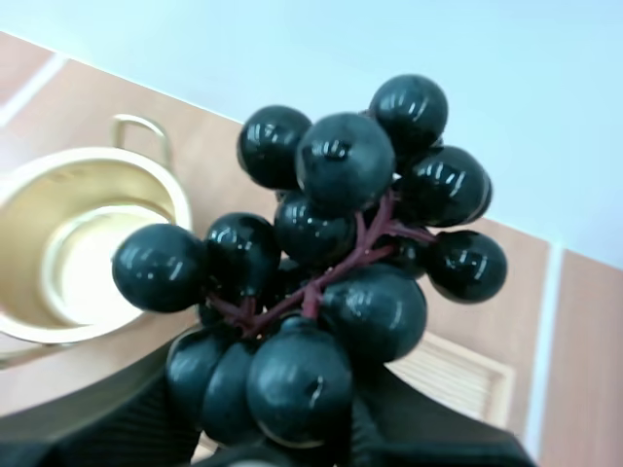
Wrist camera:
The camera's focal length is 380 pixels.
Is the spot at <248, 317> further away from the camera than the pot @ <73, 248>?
no
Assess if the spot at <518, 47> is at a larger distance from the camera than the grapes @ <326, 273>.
yes
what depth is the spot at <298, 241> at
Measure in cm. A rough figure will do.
approximately 9 cm
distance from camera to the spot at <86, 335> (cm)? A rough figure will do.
approximately 26 cm
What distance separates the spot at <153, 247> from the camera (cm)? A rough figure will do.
approximately 8 cm
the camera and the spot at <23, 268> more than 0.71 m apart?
no
